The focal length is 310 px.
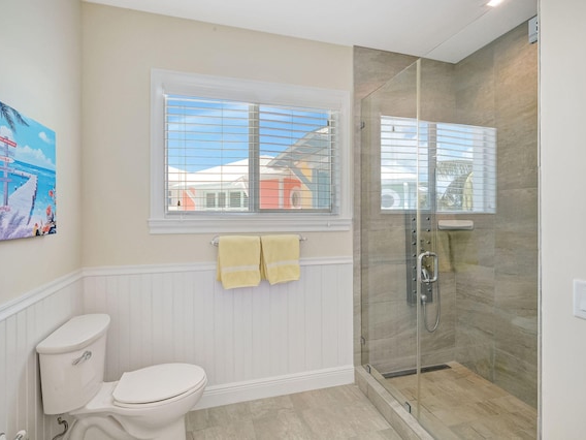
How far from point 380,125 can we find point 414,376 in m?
1.71

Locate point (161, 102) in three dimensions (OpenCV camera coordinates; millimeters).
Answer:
(-848, -753, 1958)

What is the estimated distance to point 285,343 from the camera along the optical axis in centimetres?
221

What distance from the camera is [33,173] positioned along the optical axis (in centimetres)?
129

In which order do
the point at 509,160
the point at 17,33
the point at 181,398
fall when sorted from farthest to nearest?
the point at 509,160 → the point at 181,398 → the point at 17,33

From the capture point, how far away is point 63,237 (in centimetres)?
159

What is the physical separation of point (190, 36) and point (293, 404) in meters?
2.54

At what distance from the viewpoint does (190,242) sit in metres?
2.02

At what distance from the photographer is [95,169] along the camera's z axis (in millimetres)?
1844

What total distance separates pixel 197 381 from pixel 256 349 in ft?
2.02

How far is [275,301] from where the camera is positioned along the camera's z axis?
86.3 inches

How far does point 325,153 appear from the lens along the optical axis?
2.32 metres

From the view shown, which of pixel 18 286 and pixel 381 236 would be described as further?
pixel 381 236

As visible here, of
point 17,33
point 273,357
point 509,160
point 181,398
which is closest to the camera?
point 17,33

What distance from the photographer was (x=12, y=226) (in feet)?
3.77

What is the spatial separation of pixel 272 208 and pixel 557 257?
156 centimetres

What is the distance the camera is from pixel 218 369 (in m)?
2.06

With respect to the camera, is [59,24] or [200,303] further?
[200,303]

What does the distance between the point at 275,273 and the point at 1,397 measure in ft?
4.58

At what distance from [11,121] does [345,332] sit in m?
2.27

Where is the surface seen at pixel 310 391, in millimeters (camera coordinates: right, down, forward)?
(121, 1242, 2222)

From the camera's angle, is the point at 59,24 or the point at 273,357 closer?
the point at 59,24

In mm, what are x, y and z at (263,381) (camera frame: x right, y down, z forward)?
(-207, 1131, 2146)
